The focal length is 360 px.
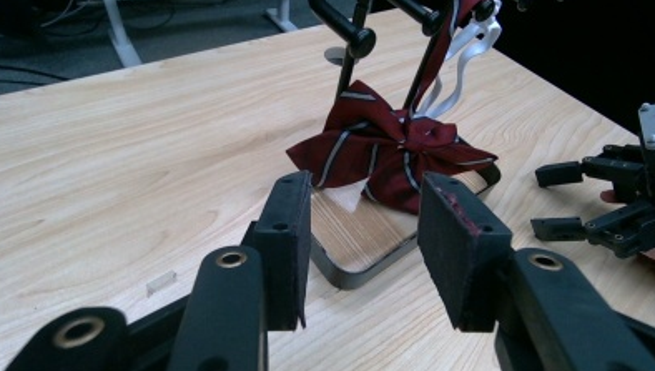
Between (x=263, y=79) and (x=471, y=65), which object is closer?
(x=263, y=79)

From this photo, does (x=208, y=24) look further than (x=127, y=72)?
Yes

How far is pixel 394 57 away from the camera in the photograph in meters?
0.513

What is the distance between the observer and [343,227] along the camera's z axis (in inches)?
11.91

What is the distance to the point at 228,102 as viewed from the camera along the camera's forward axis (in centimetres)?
39.9

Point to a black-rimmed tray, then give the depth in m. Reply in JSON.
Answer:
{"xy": [356, 273], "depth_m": 0.255}

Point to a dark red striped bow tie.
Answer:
[393,148]

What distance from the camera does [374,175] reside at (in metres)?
0.296

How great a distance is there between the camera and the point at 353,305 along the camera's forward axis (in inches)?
10.66

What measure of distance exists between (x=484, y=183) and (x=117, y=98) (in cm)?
39.2

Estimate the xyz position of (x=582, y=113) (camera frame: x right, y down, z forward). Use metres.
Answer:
(0.348, -0.098, 0.484)

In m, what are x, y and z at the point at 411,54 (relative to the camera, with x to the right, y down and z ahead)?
(0.123, -0.193, 0.523)

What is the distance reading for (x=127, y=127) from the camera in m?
0.355

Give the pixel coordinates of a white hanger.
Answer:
[464,52]

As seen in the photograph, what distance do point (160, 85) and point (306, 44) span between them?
0.675 ft

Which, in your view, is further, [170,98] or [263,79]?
[263,79]

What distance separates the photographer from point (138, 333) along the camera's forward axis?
2.40 inches

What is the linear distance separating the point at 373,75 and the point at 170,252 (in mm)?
332

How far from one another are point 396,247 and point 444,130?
0.094 m

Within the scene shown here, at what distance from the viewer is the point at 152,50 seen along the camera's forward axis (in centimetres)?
150.5
